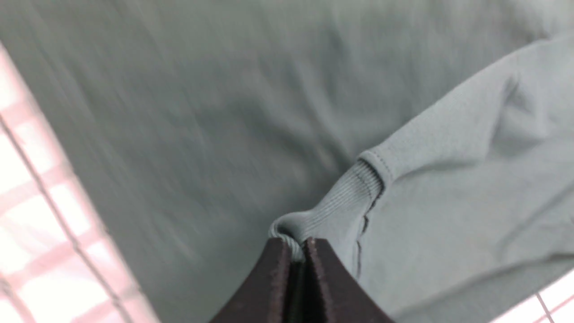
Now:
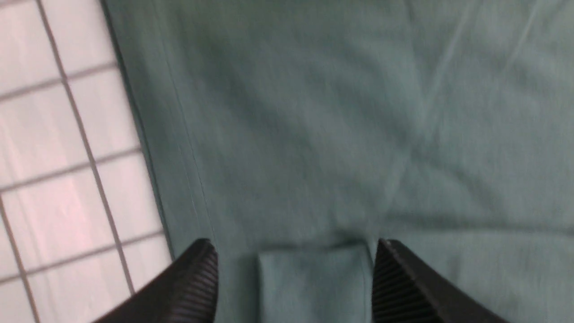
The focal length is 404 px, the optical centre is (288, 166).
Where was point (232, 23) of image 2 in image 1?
out of view
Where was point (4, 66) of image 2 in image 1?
out of view
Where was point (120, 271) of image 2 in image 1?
out of view
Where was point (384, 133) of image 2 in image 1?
out of view
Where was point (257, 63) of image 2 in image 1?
out of view
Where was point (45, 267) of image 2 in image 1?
out of view
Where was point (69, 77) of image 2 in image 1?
out of view
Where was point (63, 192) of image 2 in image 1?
out of view
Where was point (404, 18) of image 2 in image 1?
out of view
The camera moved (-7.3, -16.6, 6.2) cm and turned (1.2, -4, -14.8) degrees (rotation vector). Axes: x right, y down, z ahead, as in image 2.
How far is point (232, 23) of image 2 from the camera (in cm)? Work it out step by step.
In image 1: out of view, so can't triangulate
Estimated depth ≈ 20.3 cm
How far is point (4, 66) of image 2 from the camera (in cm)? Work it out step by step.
In image 1: out of view, so can't triangulate
Estimated depth ≈ 19.9 cm
